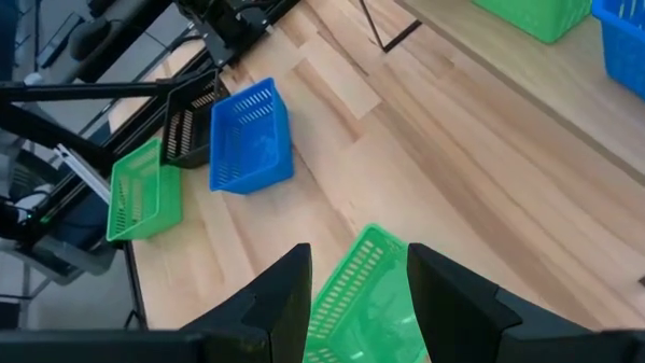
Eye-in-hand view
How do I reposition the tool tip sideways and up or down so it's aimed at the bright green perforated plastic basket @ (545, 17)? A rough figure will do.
Roughly 12 cm to the right and 8 cm up.
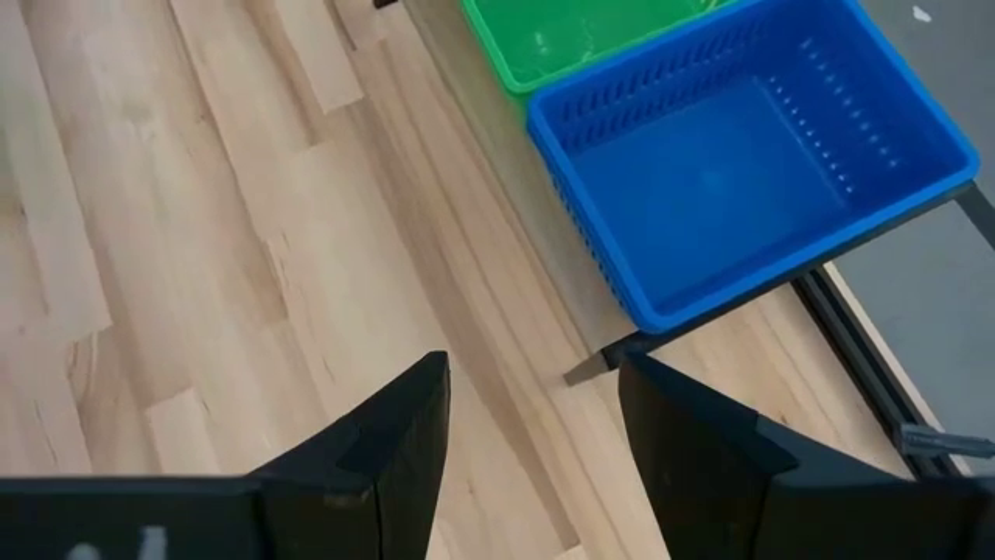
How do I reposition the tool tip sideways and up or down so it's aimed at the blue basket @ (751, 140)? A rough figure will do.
Roughly 13 cm to the right and 3 cm up.
